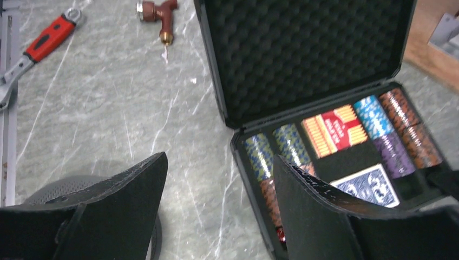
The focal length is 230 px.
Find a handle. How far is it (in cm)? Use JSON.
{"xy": [54, 34], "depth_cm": 44.3}
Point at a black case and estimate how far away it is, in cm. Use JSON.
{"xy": [305, 55], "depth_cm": 37.1}
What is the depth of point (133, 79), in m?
0.449
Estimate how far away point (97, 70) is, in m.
0.450
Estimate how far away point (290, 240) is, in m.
0.108
